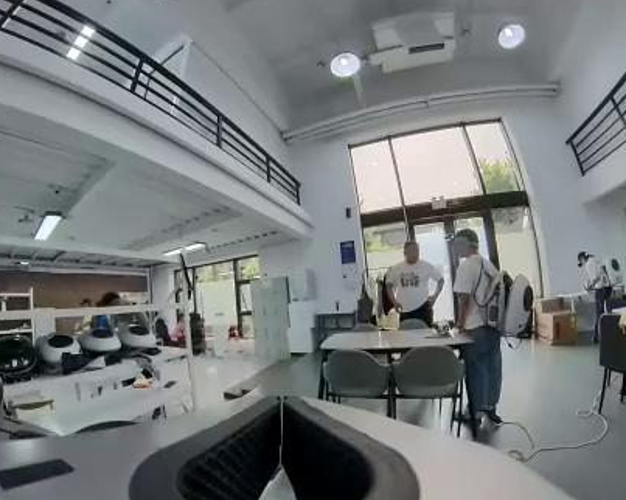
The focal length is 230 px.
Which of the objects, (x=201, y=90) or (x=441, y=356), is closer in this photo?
(x=441, y=356)

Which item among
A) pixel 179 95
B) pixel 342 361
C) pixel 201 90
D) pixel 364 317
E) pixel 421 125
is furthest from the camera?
pixel 421 125

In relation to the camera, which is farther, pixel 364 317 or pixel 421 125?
pixel 421 125

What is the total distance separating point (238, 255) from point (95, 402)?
182.74 inches

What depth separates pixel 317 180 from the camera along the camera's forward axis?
5.402 metres

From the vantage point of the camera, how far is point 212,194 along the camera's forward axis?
256.0cm

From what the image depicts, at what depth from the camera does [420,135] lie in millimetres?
4985

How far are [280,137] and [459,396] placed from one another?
575.6 cm

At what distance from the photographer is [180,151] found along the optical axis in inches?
80.03

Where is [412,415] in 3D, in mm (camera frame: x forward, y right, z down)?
(1748, 943, 1443)

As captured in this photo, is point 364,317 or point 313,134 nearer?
point 364,317

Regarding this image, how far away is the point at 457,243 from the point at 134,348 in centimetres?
276.3

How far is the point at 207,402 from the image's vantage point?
2452 millimetres

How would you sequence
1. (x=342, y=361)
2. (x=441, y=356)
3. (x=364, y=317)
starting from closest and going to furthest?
1. (x=441, y=356)
2. (x=342, y=361)
3. (x=364, y=317)

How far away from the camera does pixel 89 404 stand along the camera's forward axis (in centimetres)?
111.0

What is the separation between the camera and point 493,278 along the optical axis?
1603 mm

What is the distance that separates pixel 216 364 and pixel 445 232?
542.5 cm

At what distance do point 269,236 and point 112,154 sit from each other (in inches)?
157.29

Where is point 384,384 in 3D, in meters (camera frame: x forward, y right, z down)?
(1.411, 0.505, 0.887)

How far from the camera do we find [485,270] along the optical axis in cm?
166.3

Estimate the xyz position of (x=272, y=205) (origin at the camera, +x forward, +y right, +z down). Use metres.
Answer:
(3.633, -0.620, -0.701)

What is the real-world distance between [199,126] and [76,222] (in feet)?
8.523

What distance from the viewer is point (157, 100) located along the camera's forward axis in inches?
88.06
